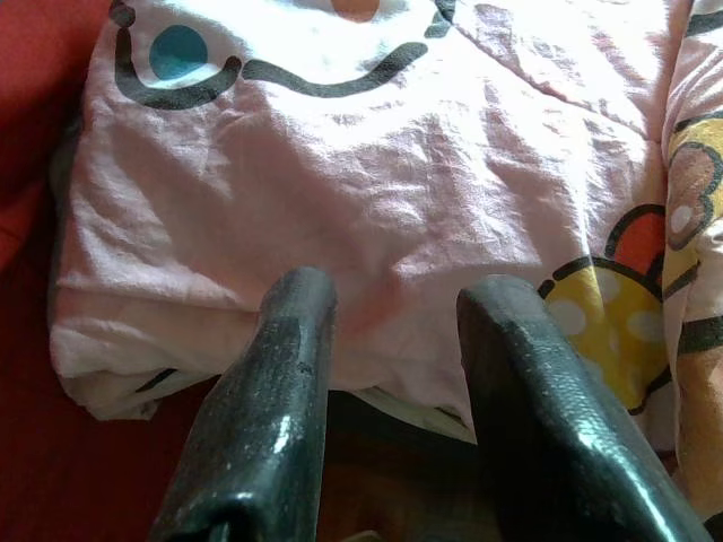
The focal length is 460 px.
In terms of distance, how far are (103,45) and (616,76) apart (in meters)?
0.236

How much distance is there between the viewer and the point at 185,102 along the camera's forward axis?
0.640 feet

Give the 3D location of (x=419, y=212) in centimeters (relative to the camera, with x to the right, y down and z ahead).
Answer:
(2.3, -2.3, 18.2)

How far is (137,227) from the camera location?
0.200 m

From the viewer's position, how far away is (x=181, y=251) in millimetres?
201

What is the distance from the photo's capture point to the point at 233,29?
0.201m

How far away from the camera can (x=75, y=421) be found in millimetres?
311

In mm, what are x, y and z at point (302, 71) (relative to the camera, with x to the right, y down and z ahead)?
(-26, -87, 197)

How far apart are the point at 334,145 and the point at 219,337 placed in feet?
0.340

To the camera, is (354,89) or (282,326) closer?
(282,326)

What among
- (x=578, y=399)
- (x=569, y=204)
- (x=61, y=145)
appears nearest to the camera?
(x=578, y=399)

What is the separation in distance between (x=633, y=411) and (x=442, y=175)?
12.6 cm

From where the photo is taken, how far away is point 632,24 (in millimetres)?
217

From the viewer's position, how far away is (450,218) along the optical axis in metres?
0.181

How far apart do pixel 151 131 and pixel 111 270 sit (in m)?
0.064

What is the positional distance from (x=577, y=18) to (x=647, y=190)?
3.86 inches

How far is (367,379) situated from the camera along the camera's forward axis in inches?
8.90

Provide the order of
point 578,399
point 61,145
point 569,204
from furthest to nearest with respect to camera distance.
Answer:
point 61,145, point 569,204, point 578,399

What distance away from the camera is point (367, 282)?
0.192 m

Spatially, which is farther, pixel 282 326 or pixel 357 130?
pixel 357 130

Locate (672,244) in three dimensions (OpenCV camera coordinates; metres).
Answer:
(0.108, -0.009, 0.155)

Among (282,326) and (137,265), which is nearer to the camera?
(282,326)
